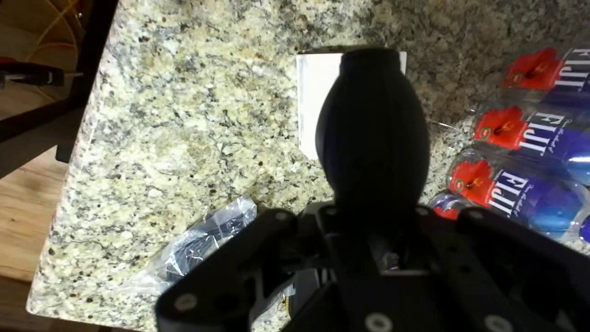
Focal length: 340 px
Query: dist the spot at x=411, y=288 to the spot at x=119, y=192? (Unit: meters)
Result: approx 0.333 meters
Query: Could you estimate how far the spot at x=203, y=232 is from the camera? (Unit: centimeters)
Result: Somewhere near 35.9 centimeters.
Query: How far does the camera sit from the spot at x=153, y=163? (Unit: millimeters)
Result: Roughly 346 millimeters from the viewpoint.
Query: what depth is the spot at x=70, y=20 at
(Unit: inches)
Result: Around 37.8 inches.
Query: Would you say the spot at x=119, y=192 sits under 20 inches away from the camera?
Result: Yes.
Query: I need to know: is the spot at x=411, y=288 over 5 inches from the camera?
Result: No.
